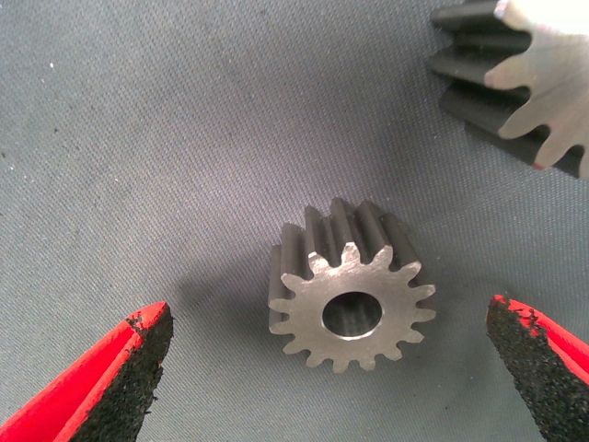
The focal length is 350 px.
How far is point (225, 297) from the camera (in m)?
0.113
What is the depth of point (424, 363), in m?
0.129
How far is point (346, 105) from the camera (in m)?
0.088
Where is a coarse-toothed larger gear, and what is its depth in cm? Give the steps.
Pixel: (352, 315)
Edges: (270, 285), (433, 285)
Size in the image = 433 - 270 = 163 px
Physical size ~ 4.0 cm
Distance = focal length * physical size / size in the image = 350 * 4.0 / 163 = 8.6 cm
